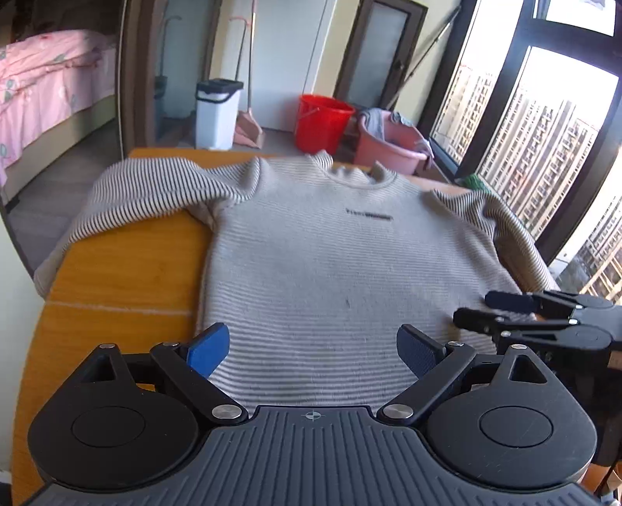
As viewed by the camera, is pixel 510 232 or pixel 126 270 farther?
pixel 510 232

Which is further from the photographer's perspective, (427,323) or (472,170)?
(472,170)

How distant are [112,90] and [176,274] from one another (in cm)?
182.9

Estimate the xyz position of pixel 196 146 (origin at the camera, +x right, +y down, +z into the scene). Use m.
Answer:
(-0.631, -0.601, 1.417)

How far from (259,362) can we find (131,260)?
5.18 inches

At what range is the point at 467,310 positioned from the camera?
0.677 feet

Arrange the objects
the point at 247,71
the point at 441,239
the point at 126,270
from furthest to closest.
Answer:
the point at 247,71 → the point at 441,239 → the point at 126,270

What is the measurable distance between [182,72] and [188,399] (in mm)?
1900

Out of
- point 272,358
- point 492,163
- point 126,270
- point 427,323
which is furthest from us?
point 492,163

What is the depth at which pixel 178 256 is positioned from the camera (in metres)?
0.215

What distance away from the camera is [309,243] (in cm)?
25.6

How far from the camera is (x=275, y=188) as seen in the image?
0.993ft

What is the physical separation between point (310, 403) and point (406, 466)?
11.8 centimetres

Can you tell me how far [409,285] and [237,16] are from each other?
1.761 meters

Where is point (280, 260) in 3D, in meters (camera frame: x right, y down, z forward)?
(-0.025, 0.003, 0.232)

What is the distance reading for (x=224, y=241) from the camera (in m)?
0.227

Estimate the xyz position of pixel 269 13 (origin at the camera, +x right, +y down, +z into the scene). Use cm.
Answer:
(-25.7, -146.6, 128.3)

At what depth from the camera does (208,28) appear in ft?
4.134

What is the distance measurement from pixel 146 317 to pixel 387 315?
0.578ft

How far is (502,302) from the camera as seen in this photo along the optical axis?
0.800 ft

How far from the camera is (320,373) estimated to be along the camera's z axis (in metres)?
0.169

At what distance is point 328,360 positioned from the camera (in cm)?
17.8

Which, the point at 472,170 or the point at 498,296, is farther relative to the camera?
the point at 472,170
